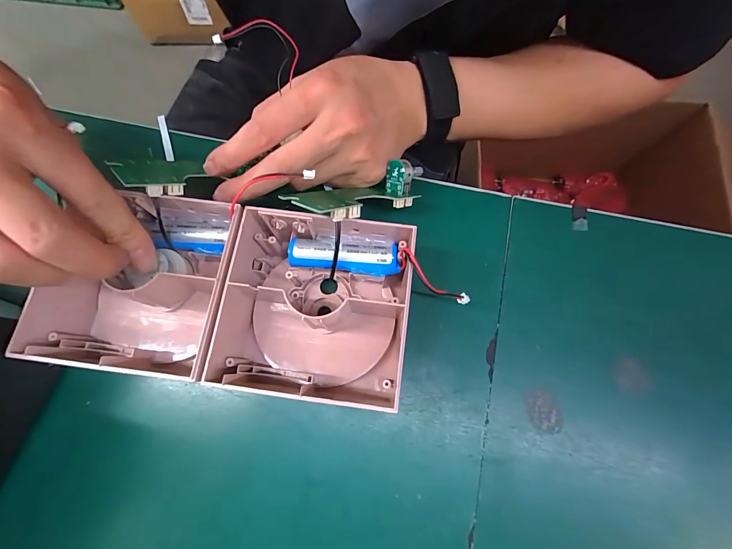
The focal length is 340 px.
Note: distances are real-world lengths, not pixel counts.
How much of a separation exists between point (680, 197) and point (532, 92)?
0.719 meters

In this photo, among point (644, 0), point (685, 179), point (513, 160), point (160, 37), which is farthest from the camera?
point (160, 37)

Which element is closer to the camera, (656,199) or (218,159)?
(218,159)

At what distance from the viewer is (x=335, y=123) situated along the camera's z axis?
0.658ft

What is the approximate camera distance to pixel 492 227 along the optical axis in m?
0.261

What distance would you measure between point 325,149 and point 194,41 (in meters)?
1.292

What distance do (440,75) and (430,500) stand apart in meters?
0.280

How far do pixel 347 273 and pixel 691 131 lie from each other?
1.008m

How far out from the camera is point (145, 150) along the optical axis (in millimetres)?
262

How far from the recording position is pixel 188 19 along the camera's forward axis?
106.5cm

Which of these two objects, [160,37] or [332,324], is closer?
[332,324]

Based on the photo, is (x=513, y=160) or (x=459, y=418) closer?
(x=459, y=418)

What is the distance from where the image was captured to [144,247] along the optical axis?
0.190 m

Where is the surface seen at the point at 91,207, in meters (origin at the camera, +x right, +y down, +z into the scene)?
(-0.132, -0.032, 0.164)

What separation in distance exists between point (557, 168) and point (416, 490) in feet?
3.448

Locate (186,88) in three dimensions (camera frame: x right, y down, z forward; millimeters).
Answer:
(-199, -207, 380)

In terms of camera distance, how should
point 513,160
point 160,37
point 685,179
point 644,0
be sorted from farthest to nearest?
point 160,37 > point 513,160 > point 685,179 > point 644,0

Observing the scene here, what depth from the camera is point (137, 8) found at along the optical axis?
3.427 ft

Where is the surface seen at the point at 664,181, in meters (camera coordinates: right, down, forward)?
(0.696, -0.217, 0.796)

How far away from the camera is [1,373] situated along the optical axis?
176 mm

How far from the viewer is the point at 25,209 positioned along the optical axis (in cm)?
13.4

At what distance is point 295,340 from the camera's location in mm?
214

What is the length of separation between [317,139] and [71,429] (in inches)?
9.14
